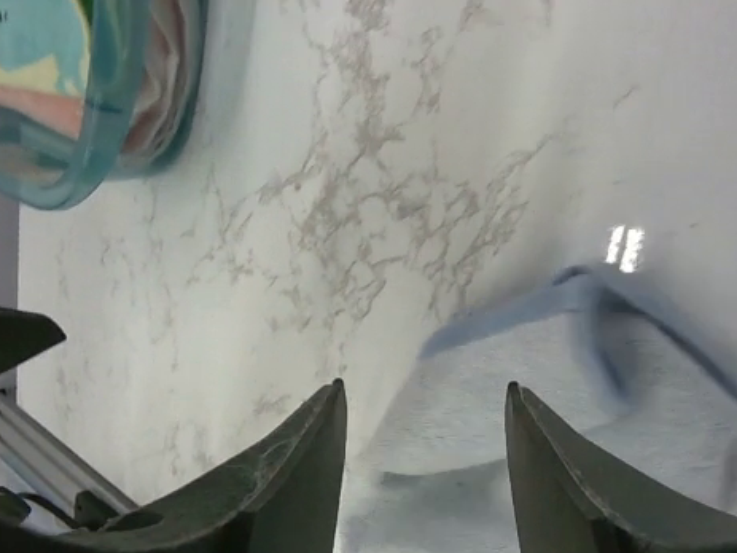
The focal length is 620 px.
Suppose you drive the end effector forward by 10 centimetres. Would you still come up short of the towel near (x=599, y=345)? (Y/N)
=> N
In the left-right direction, how far is the towel near (x=599, y=345) from the fingers? Roughly is fine.
=> right: 7 centimetres
